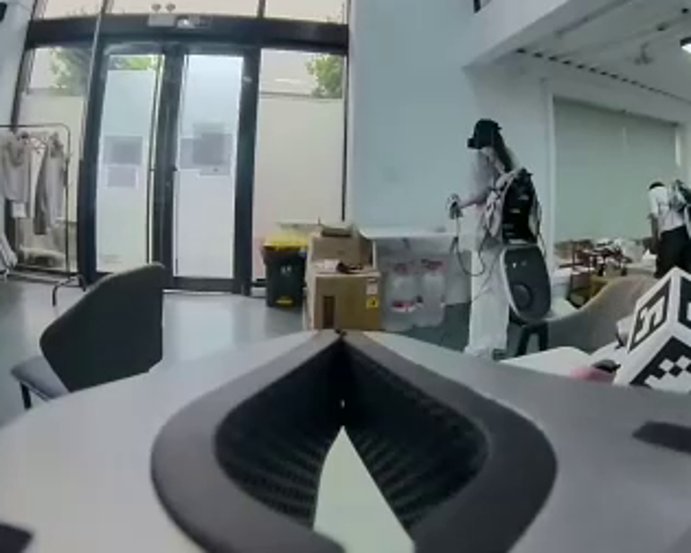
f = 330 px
Q1. In terms of distance to the camera, which is greater: the surface at (213,244) or the surface at (207,334)?
A1. the surface at (213,244)

Q2. Depth estimate for the surface at (235,134), please.
A2. 284 cm

Q3. What's the camera's distance to the surface at (231,218)?
A3. 306 cm

Q4. How far is the surface at (457,161) from where the picture was taken?
A4. 308 cm

